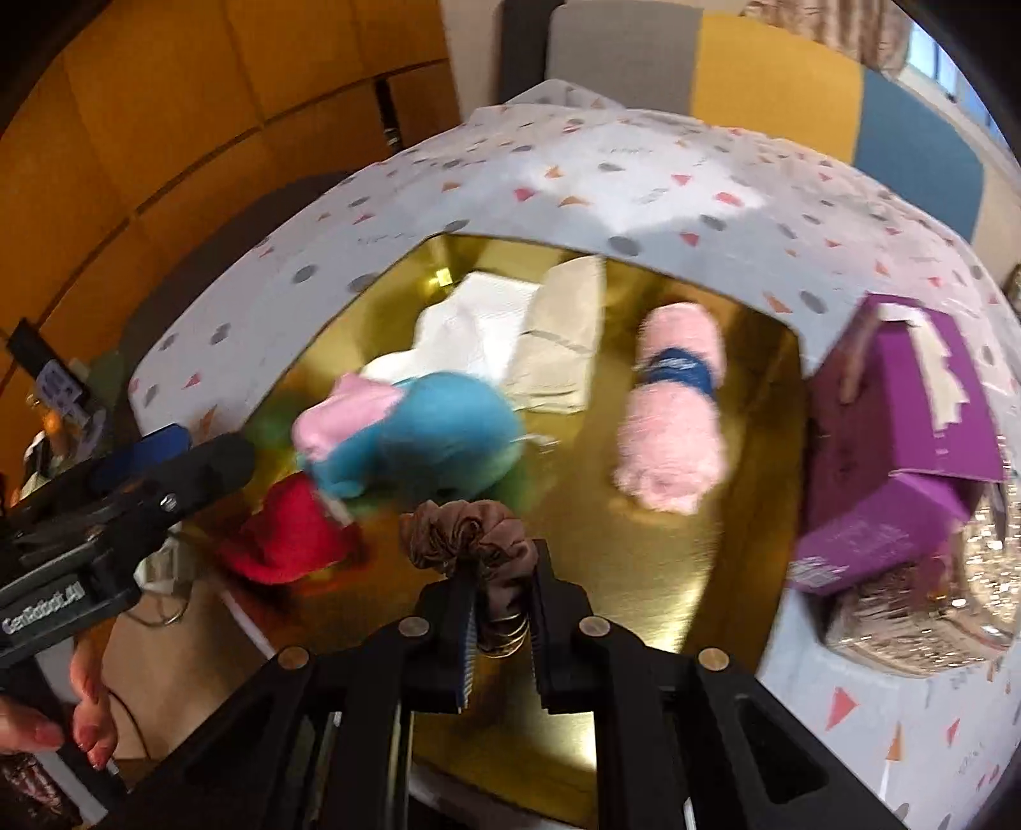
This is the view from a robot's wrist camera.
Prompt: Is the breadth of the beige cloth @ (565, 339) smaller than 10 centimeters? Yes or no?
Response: yes

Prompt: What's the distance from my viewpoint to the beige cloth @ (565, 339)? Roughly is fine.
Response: 22 centimeters

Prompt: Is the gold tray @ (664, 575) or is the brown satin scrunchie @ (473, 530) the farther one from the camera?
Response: the gold tray

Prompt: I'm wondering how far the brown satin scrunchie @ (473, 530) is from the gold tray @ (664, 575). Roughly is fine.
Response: 12 centimeters

